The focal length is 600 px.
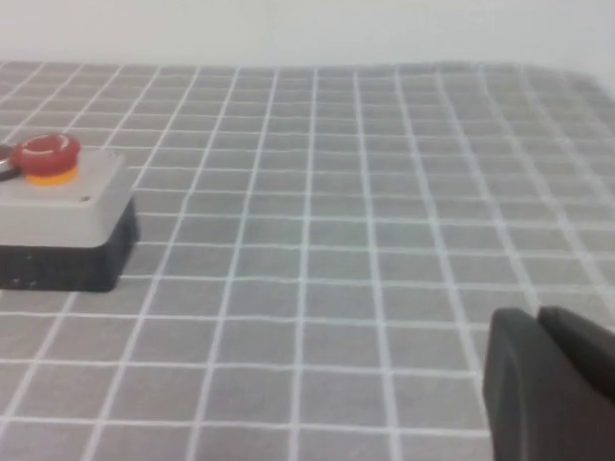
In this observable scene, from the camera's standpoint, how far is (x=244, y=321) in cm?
35.8

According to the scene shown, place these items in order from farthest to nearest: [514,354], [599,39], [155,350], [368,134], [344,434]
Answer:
[599,39] > [368,134] > [155,350] > [344,434] > [514,354]

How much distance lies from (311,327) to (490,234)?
0.534 ft

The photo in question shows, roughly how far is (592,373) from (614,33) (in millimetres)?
766

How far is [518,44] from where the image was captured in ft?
2.405

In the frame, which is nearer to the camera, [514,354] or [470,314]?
[514,354]

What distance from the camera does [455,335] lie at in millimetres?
348

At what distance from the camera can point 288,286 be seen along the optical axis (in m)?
0.385

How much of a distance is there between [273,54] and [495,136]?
0.307m

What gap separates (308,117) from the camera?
61.4 cm

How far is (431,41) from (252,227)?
1.362 feet

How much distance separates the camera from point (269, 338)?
346mm

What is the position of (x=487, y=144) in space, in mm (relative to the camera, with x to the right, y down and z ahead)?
(167, -80, 563)

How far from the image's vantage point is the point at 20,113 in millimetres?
621

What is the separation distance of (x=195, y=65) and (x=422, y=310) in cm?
50.6

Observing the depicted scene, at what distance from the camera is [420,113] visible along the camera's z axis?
62.2 cm

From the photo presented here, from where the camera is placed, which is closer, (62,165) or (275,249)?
(62,165)

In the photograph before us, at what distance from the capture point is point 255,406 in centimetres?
30.4

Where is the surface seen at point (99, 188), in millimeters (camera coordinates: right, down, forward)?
(-125, -25, 361)

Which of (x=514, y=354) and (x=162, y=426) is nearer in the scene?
(x=514, y=354)

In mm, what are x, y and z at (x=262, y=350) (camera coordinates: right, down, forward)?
(-25, 68, 338)

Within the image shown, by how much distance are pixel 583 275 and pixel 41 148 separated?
34.9cm

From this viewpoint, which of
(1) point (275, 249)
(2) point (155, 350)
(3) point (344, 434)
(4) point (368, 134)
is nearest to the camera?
(3) point (344, 434)
